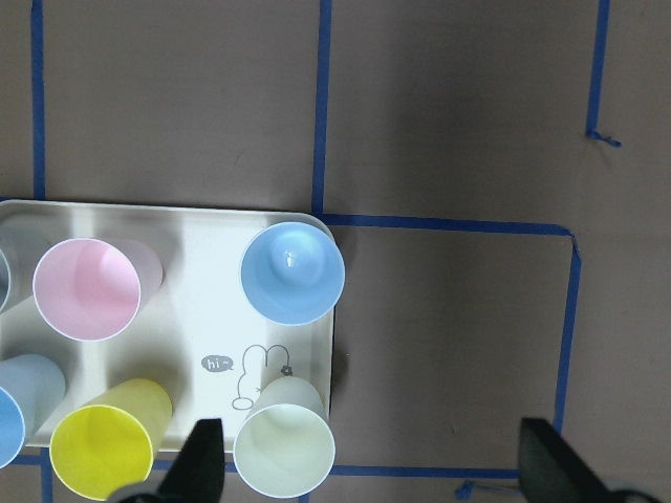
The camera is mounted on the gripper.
Q1. Reading the photo as a north-up map, which of the pale cup at pixel <283, 451> or the blue cup at pixel <291, 275> would you reach first when walking in from its northern edge?
A1. The blue cup.

Q2. Turn the image a quarter turn counterclockwise. Which of the blue cup at pixel <291, 275> or the pale cup at pixel <283, 451> would then be further left?
A2. The blue cup.

